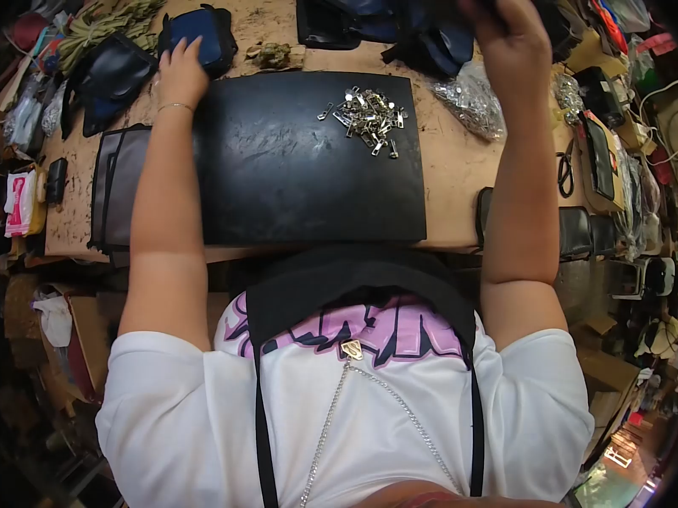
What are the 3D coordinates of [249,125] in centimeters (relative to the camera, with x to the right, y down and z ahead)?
(-14.3, -20.4, 36.2)

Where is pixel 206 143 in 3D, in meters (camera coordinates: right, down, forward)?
(-0.216, -0.179, 0.358)

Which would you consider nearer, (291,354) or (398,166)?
(291,354)

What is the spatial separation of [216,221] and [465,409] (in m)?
0.394

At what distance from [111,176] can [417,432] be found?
0.579 meters

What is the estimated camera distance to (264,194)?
36.9cm

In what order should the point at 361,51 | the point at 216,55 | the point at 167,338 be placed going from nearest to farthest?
1. the point at 167,338
2. the point at 216,55
3. the point at 361,51

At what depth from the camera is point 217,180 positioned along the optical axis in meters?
0.363

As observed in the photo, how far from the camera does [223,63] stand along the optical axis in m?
0.348

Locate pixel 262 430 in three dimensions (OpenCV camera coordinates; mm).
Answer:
(-54, 126, 150)

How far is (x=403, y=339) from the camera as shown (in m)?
0.217

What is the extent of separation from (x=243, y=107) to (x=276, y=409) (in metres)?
0.423

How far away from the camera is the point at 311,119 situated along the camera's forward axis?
1.219ft

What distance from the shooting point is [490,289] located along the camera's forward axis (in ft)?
0.950

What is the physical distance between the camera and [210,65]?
0.338 m

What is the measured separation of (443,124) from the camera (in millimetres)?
415

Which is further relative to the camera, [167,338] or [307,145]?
[307,145]

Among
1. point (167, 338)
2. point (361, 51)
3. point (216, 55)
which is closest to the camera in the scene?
point (167, 338)

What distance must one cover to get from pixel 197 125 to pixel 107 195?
214 millimetres

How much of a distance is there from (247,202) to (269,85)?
0.214 m

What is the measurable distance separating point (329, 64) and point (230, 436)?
1.755 feet

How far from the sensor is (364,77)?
39.0 centimetres
